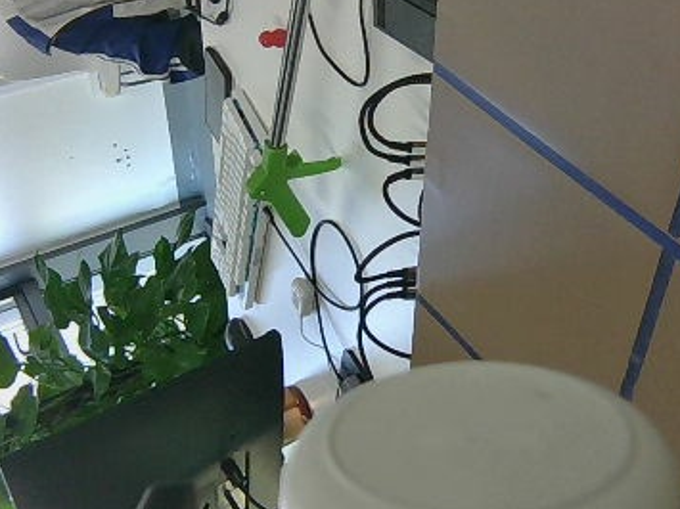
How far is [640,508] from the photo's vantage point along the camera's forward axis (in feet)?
0.428

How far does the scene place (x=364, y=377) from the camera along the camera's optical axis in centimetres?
119.5

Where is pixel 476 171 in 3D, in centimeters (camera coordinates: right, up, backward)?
(10.3, 6.3, -66.2)

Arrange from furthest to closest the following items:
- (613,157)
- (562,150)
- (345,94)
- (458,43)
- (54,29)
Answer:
(54,29), (345,94), (458,43), (562,150), (613,157)

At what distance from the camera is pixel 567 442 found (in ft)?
0.467

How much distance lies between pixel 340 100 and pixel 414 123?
0.541ft

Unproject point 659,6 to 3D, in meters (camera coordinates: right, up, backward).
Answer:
(0.168, 0.130, -0.451)

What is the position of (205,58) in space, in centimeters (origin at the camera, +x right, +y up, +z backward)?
(-20.1, 29.4, -131.6)

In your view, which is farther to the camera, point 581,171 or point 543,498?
point 581,171

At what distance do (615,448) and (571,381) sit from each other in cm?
1.7

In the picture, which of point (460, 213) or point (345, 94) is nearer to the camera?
point (460, 213)

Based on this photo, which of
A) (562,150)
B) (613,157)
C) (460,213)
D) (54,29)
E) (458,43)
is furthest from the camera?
(54,29)

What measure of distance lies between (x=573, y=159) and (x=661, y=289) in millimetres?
97

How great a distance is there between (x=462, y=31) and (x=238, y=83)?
0.681 meters

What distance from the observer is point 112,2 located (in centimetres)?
153.7

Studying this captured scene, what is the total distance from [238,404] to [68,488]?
20.3cm

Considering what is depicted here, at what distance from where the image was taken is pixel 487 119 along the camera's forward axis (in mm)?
625

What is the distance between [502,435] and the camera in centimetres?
14.4

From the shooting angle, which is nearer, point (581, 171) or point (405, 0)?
point (581, 171)

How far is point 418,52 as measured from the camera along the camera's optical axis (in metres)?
0.761

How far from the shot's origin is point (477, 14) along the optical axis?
589mm

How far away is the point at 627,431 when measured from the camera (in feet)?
0.469

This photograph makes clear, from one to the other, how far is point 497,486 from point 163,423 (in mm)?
909
